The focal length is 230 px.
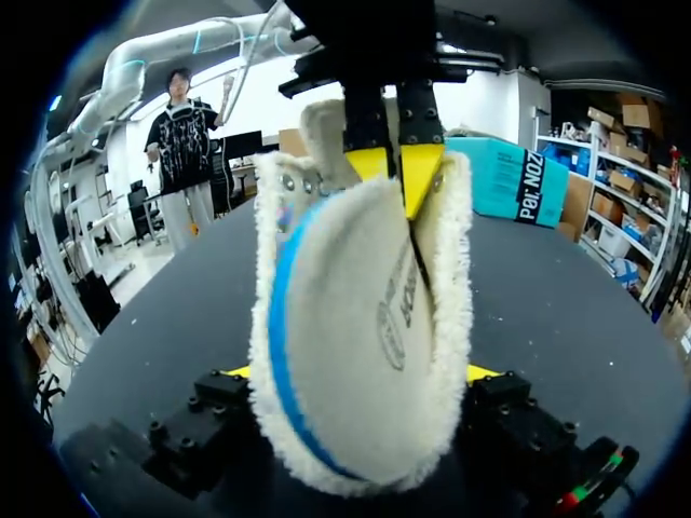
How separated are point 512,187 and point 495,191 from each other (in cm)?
3.9

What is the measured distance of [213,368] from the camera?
106mm

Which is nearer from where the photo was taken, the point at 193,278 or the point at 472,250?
the point at 193,278

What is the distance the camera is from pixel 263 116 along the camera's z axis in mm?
2352

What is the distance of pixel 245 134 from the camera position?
2.29 metres

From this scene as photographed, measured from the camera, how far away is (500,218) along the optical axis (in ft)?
1.18

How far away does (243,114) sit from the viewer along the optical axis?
230.5cm

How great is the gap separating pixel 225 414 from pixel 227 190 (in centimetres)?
257.8

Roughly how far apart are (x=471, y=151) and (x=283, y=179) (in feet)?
1.36

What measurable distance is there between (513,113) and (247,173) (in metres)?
4.05

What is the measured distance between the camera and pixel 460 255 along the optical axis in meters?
0.08

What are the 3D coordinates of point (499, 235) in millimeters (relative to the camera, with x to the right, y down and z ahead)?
(204, -58, 284)

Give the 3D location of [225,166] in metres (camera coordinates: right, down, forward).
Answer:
(-1.408, -1.135, 1.857)

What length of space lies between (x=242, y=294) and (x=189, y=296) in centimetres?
5.9

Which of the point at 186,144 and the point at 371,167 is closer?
the point at 371,167

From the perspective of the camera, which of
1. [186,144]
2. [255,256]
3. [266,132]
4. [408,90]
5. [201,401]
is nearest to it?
[201,401]

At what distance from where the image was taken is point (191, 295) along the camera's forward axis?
0.16 m

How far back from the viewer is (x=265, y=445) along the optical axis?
6.8cm

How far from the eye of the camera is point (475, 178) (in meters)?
0.36

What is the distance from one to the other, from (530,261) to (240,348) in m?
0.31

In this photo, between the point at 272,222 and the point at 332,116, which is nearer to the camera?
the point at 272,222

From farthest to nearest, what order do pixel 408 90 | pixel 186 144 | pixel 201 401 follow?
1. pixel 186 144
2. pixel 408 90
3. pixel 201 401

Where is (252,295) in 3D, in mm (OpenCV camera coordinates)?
(-87, 16, 167)
